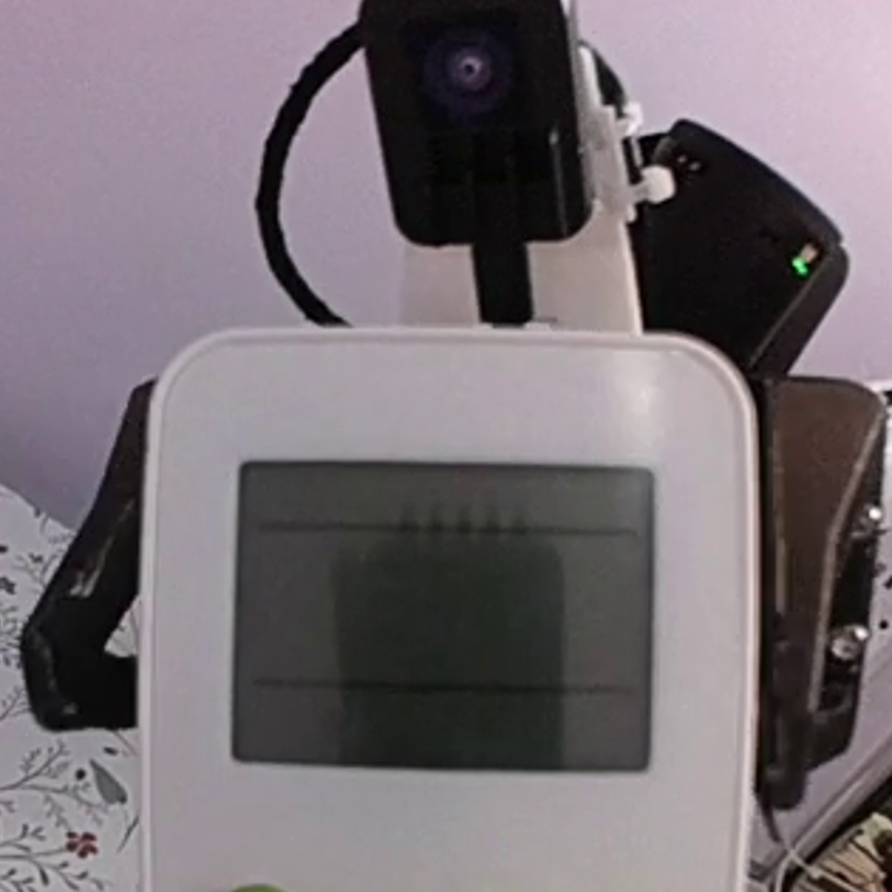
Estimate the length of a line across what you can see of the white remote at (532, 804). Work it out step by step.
Physical span ≈ 5.4 cm
Edges: (143, 804), (746, 804)
Apparent span = 746 - 143 = 603 px
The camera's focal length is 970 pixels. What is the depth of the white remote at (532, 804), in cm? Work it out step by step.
Depth = focal length · physical span / apparent span = 970 · 5.4 / 603 = 8.7 cm
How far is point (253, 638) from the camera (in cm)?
8.4
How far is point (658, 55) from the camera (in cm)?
55.9
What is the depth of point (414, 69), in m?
0.143
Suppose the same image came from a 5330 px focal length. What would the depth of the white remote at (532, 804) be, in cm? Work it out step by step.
Depth = focal length · physical span / apparent span = 5330 · 5.4 / 603 = 47.7 cm
